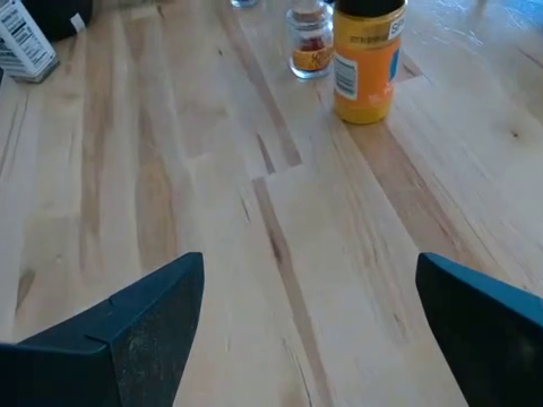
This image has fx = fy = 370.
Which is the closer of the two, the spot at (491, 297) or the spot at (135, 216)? The spot at (491, 297).
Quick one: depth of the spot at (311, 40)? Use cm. 31.2 centimeters.
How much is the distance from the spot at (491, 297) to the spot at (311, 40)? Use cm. 28.7 centimeters.
